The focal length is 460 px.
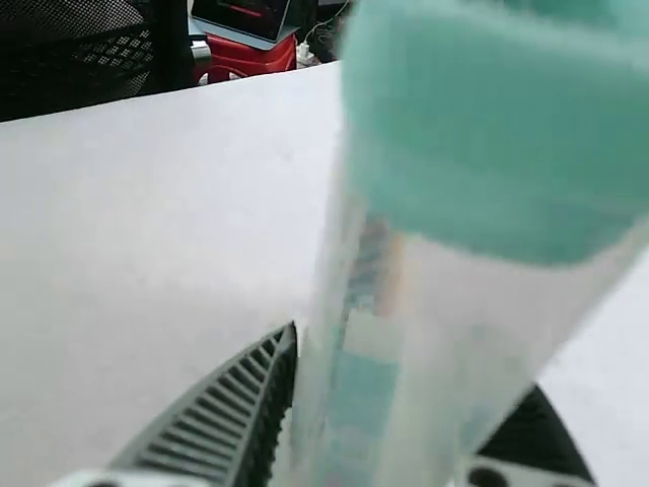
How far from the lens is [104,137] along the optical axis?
13.70 inches

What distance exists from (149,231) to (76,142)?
112 mm

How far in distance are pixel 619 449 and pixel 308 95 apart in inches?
13.20

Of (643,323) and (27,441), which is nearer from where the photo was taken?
(27,441)

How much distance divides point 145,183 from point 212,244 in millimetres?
76

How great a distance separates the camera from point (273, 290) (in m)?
0.268

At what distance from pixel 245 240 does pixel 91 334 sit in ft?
0.330

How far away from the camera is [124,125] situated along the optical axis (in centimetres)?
36.0

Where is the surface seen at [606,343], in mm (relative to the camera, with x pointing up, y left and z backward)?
(-58, -168, -274)

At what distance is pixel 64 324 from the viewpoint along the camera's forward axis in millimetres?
245

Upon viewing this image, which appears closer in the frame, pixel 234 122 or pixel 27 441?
pixel 27 441

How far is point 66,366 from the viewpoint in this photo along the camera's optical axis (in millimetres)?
230

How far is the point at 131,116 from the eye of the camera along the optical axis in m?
0.367

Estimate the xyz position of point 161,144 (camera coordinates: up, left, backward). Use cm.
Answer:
(7.7, 12.3, -34.7)

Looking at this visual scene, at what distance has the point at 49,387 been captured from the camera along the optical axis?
0.223m

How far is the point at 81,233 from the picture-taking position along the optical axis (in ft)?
0.939

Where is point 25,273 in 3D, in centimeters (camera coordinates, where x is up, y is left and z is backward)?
(-1.6, 17.2, -26.4)

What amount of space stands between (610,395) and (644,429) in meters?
0.023

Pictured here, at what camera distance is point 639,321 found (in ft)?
0.947

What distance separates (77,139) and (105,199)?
72 millimetres
